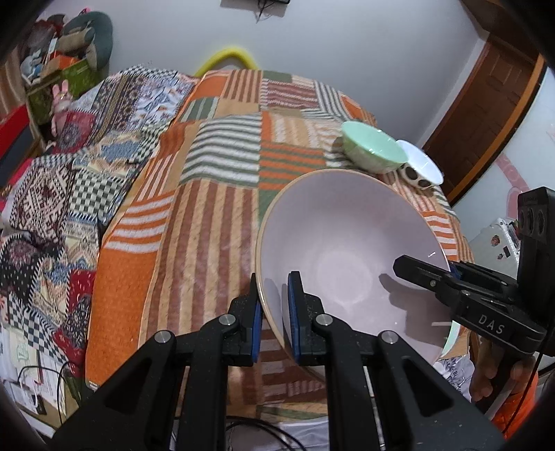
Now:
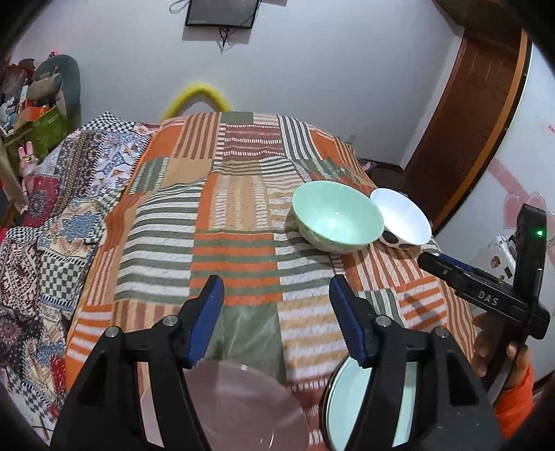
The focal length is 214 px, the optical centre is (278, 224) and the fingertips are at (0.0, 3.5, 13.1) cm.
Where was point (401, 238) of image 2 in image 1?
[420, 174]
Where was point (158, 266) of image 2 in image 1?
[228, 159]
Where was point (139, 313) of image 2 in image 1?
[211, 190]
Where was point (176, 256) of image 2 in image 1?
[245, 155]
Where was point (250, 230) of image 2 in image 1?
[305, 146]
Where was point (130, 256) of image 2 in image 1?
[199, 151]
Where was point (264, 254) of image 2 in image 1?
[317, 163]
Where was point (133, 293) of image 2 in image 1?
[205, 175]
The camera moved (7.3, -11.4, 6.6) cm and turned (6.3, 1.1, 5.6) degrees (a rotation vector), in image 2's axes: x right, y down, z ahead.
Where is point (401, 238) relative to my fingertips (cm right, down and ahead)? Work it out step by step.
Match in image 1: (420, 174)
Lens distortion: too large to triangulate
Depth by eye ≈ 30.7 cm
Right of the camera ≈ 20.1 cm
Down from the camera ≈ 2.3 cm
From the fingertips = (right, down, depth) - fingertips = (20.1, 2.3, 30.7) - (0.0, 3.5, 13.1) = (20.1, -1.2, 17.6) cm
Between the fingers? no
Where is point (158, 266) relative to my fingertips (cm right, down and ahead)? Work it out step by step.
Match in image 1: (228, 159)
Lens distortion: too large to triangulate
Depth by eye ≈ 25.0 cm
Right of the camera ≈ -16.2 cm
Down from the camera ≈ 5.7 cm
From the fingertips = (right, down, depth) - fingertips = (-16.2, 5.7, 25.0) - (0.0, 3.5, 13.1) = (-16.2, 2.2, 11.9) cm
Between the fingers? no
